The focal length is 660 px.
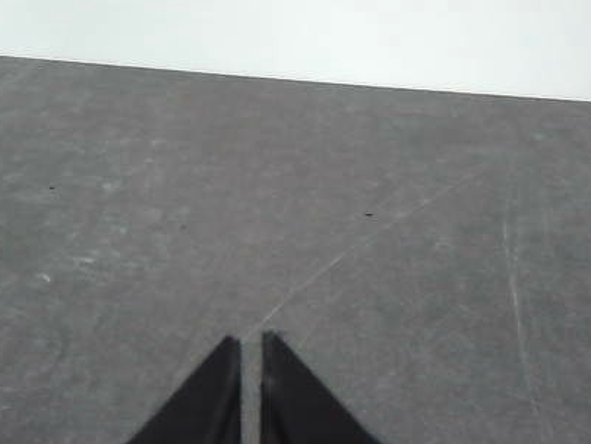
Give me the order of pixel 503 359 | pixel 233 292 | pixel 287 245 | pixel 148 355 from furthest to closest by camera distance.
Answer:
1. pixel 287 245
2. pixel 233 292
3. pixel 503 359
4. pixel 148 355

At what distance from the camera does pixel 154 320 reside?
13.68 inches

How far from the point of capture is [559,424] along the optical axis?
317 millimetres

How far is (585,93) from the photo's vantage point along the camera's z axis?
73.7 cm

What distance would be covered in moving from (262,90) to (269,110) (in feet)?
0.196

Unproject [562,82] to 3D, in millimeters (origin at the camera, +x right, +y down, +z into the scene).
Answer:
(286, -150, 731)

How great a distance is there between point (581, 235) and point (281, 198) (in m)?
0.210

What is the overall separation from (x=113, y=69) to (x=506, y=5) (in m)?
0.416

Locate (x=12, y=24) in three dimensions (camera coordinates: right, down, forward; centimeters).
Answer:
(-30.6, -21.4, 69.3)

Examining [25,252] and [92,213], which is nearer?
[25,252]

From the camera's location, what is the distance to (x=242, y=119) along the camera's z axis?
0.607 m

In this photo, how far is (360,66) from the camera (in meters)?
0.720

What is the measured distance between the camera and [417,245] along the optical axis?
0.442m

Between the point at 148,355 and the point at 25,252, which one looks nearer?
the point at 148,355

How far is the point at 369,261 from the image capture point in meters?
0.419

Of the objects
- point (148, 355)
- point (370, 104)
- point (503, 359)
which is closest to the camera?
point (148, 355)

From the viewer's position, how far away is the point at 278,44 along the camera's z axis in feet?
2.318

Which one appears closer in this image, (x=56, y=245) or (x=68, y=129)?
(x=56, y=245)

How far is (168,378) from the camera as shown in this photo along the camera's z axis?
0.313m

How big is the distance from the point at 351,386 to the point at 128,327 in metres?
0.117

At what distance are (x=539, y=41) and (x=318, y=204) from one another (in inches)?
14.79

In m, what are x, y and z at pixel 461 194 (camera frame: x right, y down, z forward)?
(0.126, -0.021, 0.515)

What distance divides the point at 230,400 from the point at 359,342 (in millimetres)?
258
